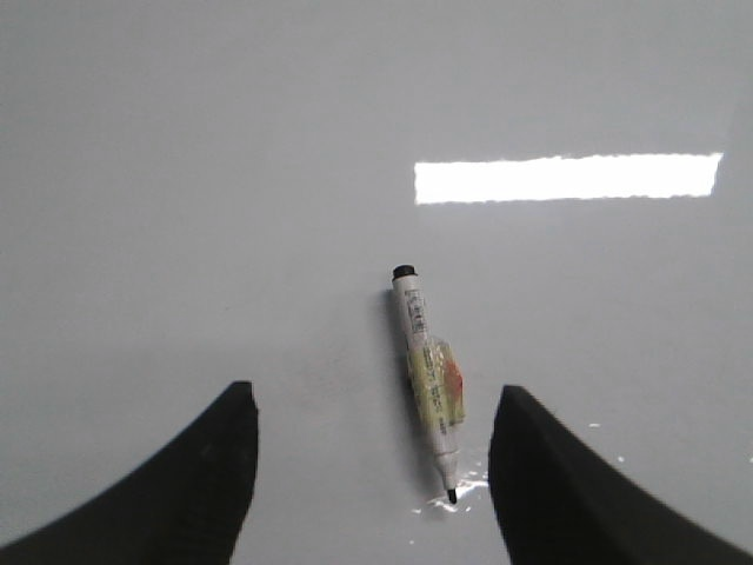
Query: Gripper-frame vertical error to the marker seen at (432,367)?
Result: Go 9.7cm down.
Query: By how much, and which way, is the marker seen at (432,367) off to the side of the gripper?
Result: 3.3cm to the right, roughly.
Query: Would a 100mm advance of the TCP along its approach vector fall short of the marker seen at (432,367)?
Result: yep
